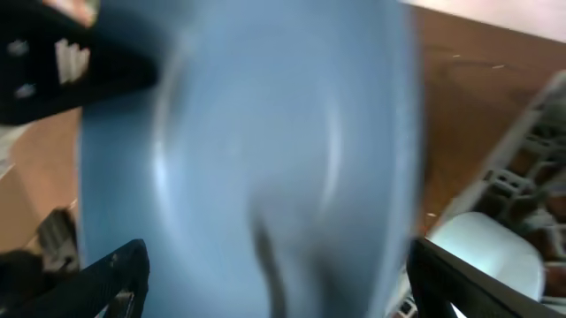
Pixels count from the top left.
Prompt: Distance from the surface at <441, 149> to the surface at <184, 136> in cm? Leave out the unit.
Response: 36.6

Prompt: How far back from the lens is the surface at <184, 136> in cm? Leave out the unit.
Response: 16.6

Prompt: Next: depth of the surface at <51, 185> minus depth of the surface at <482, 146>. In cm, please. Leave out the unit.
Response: 25.9

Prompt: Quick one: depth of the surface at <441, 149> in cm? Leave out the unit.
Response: 39.9

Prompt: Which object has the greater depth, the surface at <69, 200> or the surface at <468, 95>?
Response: surface at <69, 200>

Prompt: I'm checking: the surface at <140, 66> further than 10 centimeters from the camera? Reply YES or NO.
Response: YES

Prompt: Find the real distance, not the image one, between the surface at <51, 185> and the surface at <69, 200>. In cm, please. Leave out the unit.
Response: 8.5

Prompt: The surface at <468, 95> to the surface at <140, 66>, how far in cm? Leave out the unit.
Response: 43.8

